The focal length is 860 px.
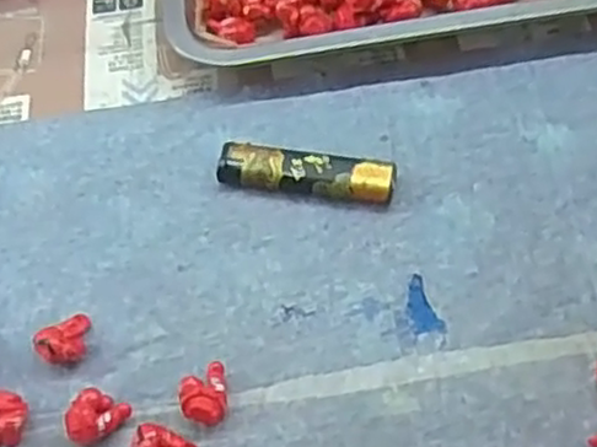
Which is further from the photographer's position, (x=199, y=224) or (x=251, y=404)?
(x=199, y=224)

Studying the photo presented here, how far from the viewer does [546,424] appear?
1.075ft

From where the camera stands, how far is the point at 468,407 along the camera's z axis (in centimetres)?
33.3

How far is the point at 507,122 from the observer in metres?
0.400

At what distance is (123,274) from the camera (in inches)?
14.86

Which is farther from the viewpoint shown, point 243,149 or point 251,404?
point 243,149

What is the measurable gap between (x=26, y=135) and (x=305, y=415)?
198 millimetres

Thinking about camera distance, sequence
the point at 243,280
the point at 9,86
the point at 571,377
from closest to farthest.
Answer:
the point at 571,377 → the point at 243,280 → the point at 9,86

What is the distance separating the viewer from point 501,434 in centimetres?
32.7

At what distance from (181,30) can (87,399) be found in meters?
0.190

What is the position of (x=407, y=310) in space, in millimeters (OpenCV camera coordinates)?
(45, 36, 357)

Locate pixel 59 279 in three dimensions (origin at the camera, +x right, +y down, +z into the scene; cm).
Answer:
(-10.5, 2.4, 37.8)

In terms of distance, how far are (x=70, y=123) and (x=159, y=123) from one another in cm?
4.5

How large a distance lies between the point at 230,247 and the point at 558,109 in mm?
167

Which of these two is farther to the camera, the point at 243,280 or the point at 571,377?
the point at 243,280

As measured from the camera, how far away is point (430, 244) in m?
0.371

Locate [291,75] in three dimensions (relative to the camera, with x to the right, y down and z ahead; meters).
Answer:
(-0.003, -0.074, 0.425)

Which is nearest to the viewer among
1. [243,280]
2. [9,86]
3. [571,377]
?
[571,377]

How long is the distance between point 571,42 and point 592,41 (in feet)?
0.034

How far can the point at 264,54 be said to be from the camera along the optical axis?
0.411 meters

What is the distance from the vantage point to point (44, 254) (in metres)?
0.385

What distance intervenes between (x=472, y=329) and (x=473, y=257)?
3.3 cm

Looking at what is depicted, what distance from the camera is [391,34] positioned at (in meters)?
0.415
